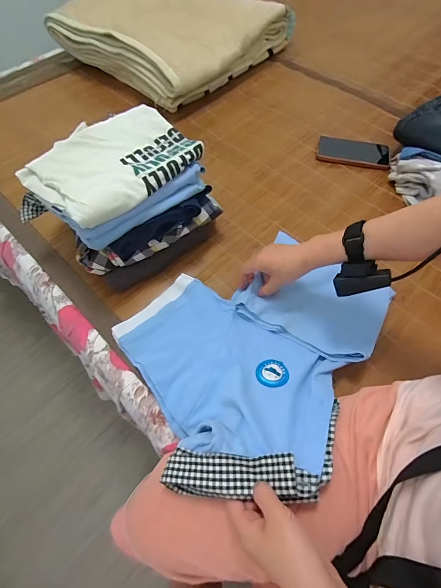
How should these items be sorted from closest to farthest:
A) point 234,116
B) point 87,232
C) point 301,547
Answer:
point 301,547, point 87,232, point 234,116

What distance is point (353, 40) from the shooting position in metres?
0.972

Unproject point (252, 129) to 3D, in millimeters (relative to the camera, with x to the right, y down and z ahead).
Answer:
(80, -411, 798)

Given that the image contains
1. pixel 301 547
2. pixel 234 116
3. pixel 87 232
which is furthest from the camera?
pixel 234 116

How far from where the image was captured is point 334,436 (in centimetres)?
37.0

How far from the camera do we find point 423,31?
3.184 ft

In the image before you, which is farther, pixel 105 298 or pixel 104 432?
pixel 104 432

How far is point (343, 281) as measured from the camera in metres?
0.431

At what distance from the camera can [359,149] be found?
76.0 cm

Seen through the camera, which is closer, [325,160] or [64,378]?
[325,160]

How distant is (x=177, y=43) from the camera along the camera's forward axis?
80.3 centimetres

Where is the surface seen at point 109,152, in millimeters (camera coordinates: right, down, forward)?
(-184, -234, 529)

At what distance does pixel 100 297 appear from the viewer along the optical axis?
0.576 m

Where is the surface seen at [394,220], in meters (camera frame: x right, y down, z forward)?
(0.204, -0.086, 0.376)

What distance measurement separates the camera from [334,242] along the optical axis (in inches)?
17.02

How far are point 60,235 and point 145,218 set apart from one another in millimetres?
244

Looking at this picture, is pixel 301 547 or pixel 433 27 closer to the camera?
pixel 301 547

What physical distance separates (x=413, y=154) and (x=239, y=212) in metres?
0.373

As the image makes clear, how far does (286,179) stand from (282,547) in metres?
0.645

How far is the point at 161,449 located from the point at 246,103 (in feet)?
2.759

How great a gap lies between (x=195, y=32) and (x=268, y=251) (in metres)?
0.712

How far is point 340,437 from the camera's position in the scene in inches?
14.70

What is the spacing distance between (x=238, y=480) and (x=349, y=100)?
0.909 meters
